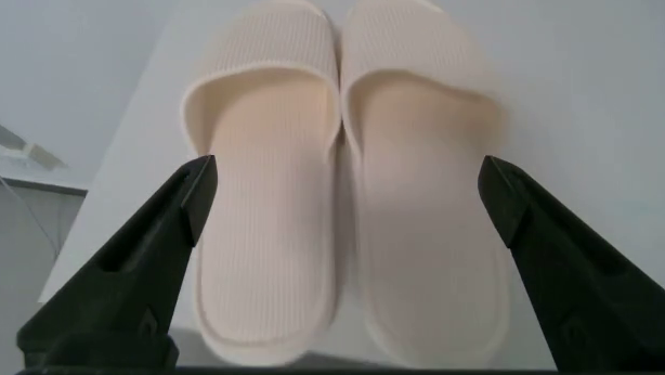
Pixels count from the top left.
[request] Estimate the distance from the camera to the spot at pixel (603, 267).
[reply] 8.0 centimetres.
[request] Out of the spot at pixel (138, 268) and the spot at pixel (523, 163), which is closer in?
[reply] The spot at pixel (138, 268).
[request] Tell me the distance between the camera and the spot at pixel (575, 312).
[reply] 7.8 centimetres.
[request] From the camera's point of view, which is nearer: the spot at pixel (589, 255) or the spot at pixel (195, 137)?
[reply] The spot at pixel (589, 255).
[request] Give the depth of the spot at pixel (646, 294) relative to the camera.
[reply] 7.2 centimetres.
